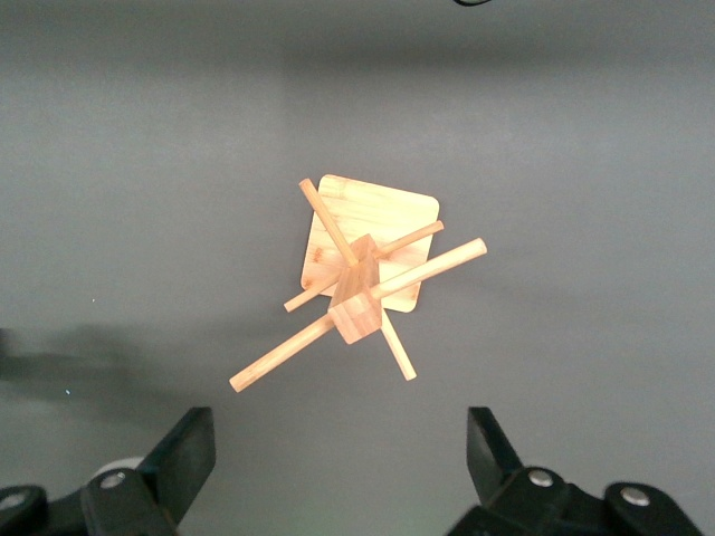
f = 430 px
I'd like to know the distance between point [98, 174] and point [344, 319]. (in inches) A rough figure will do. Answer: 20in
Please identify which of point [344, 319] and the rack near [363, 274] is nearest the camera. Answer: Point [344, 319]
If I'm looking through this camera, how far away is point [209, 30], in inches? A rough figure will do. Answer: 22in
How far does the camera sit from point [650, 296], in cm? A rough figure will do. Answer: 61cm
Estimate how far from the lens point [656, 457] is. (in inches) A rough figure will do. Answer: 25in
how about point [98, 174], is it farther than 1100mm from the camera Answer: No
